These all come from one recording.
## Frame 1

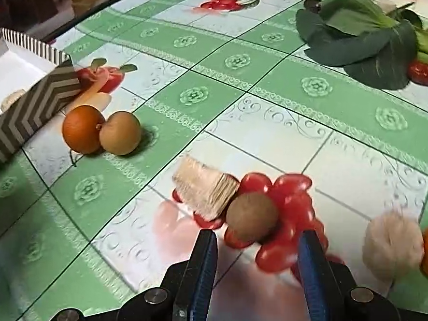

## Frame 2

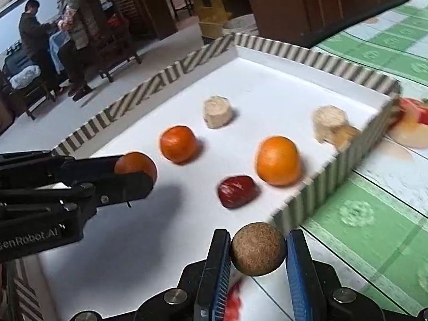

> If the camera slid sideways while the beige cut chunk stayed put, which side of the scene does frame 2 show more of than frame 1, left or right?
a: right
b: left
b: left
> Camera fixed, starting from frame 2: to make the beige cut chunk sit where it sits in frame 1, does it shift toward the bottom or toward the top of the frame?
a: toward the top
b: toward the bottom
b: toward the bottom
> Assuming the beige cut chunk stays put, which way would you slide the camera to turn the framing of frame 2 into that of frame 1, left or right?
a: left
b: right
b: right
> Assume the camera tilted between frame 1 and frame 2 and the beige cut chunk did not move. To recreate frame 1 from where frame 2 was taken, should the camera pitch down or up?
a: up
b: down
a: up
